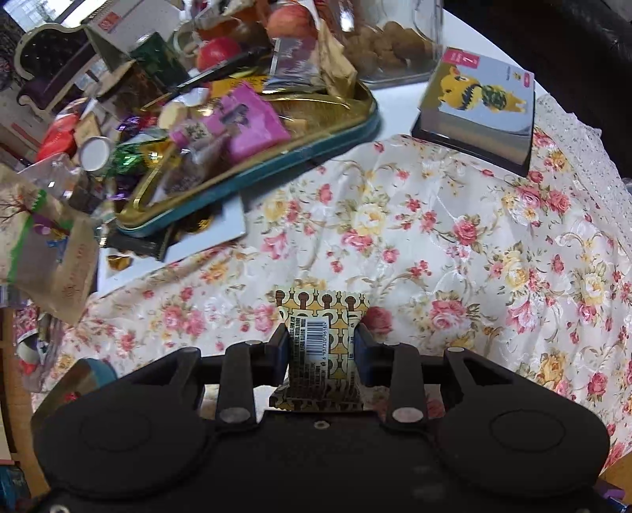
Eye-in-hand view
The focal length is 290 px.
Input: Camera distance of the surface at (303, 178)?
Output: roughly 264 mm
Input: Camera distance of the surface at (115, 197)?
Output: roughly 261 mm
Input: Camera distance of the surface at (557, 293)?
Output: roughly 194 mm
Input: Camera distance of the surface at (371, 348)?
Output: roughly 100 mm
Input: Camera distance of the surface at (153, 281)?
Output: roughly 276 mm
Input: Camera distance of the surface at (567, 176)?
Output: roughly 221 mm
